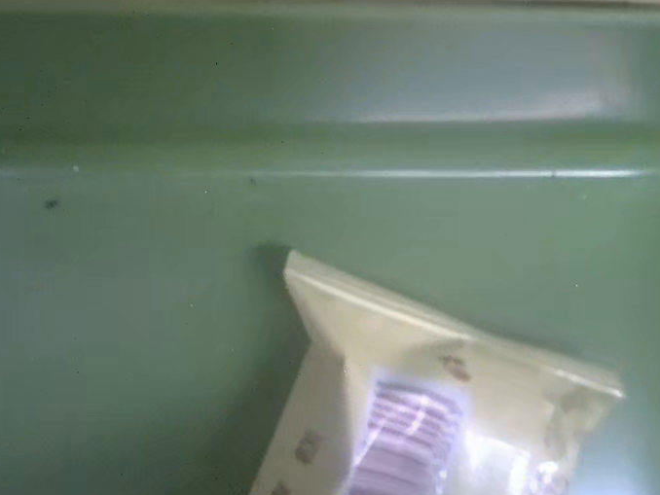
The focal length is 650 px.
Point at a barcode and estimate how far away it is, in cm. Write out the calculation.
Pixel: (410, 435)
Endpoints: (353, 467), (437, 494)
Span in pixels = √((437 - 353)² + (494 - 467)²) = 88 px
Physical span ≈ 1.3 cm
Depth = focal length × physical span / span in pixels = 650 × 1.3 / 88 = 9.6 cm
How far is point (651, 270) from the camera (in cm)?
11.3
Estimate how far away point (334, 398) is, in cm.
9.9
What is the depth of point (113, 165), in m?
0.103
